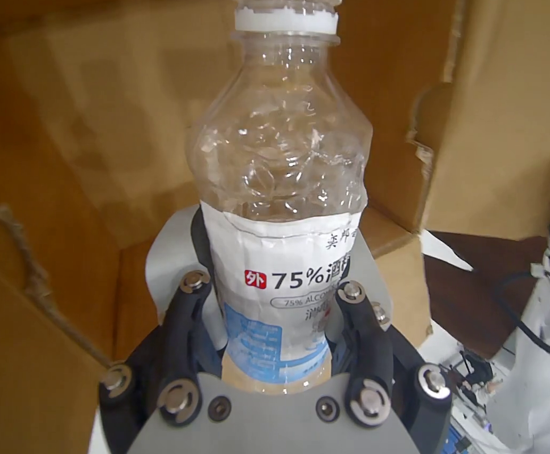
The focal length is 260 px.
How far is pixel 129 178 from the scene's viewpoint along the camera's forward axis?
25.3 cm

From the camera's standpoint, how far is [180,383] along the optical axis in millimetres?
61

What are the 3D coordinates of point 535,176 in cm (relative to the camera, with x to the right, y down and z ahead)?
(21.6, -4.2, 19.5)

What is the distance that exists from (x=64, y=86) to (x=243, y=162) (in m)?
0.223

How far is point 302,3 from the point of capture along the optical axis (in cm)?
6.7

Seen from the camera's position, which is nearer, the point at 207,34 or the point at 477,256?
the point at 207,34

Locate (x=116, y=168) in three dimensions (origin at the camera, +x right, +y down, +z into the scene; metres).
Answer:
(-0.154, -0.057, 0.244)

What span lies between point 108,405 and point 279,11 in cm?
11.5

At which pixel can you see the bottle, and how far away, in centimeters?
(281, 201), 7.7 centimeters

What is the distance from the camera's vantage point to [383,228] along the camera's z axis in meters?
0.240

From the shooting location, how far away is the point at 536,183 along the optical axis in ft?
0.648

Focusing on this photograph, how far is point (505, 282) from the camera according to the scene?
61.6 cm

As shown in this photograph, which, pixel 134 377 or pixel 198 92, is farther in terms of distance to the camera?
pixel 198 92

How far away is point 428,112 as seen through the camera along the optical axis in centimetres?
19.9

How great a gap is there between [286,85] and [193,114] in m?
0.210

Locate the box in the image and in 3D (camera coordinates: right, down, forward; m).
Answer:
[51, 106], at (-0.183, -0.099, 0.198)

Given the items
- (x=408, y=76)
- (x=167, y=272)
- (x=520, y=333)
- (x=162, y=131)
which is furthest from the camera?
(x=520, y=333)

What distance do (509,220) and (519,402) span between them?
366mm

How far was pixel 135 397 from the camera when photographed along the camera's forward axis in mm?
67
